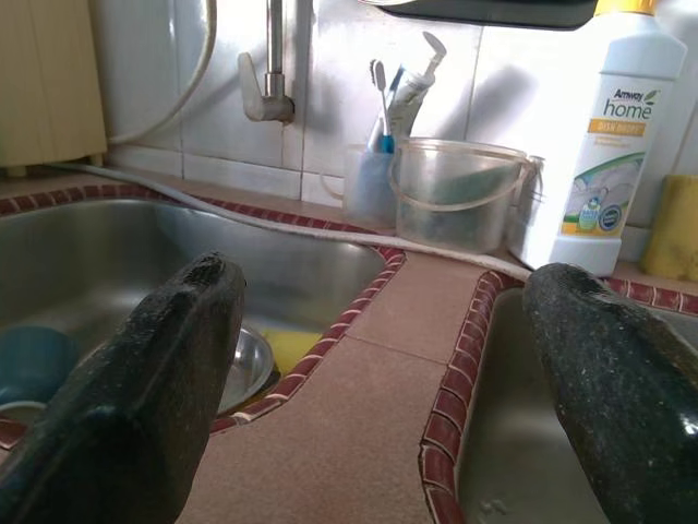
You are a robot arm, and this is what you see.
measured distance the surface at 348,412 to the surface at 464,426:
0.058 metres
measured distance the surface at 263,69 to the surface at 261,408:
0.446 metres
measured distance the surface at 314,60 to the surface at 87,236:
0.341 metres
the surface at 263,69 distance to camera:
0.529 metres
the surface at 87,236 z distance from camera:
0.527 metres
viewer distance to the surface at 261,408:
0.198 metres
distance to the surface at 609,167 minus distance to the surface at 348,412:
0.139 metres
